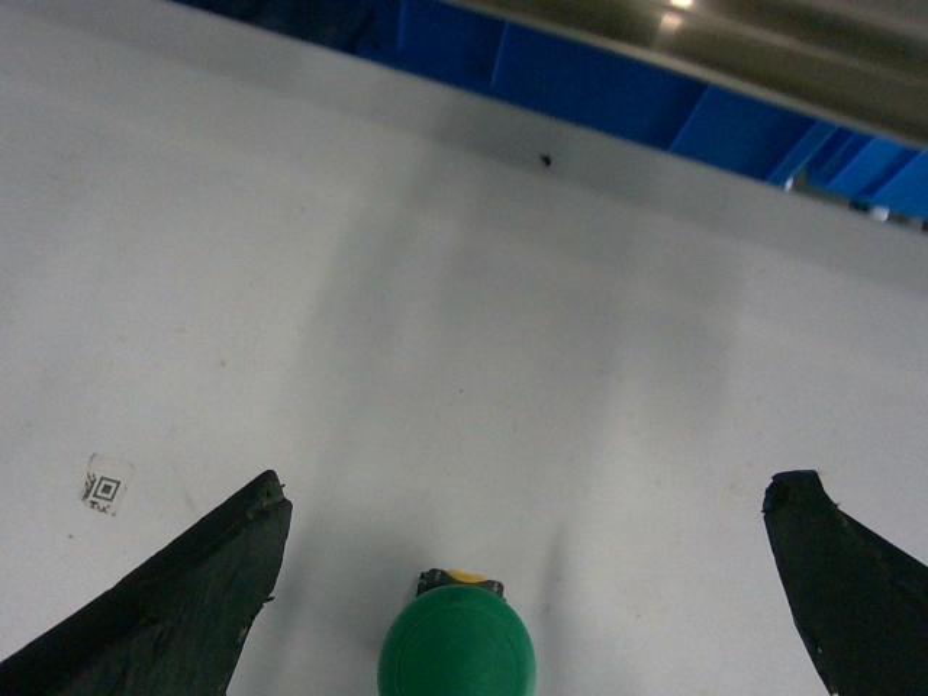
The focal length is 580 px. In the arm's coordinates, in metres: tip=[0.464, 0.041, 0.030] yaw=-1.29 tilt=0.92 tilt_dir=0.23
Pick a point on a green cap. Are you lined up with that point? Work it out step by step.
Green cap: at (457, 657)
Spot straight below the gripper: (477, 548)
Offset right in the picture ~ -0.009 m
Offset up in the picture ~ -0.031 m
Picture right, in the arm's axes = (cos(yaw), sin(yaw)) = (cos(-1.29), sin(-1.29)) = (0.277, -0.961)
Picture up, in the arm's axes = (-sin(yaw), cos(yaw)) = (0.961, 0.277)
Move = offset right * picture right + offset up * picture up = -0.009 * (0.277, -0.961) + (-0.031) * (0.961, 0.277) = (-0.032, 0.000) m
Target = tip + move = (0.464, 0.041) + (-0.032, 0.000) = (0.432, 0.041) m
Length of the move = sqrt((-0.032)**2 + 0.000**2) = 0.032 m
Lined up (within 0.02 m)? 0.032 >= 0.02, so no
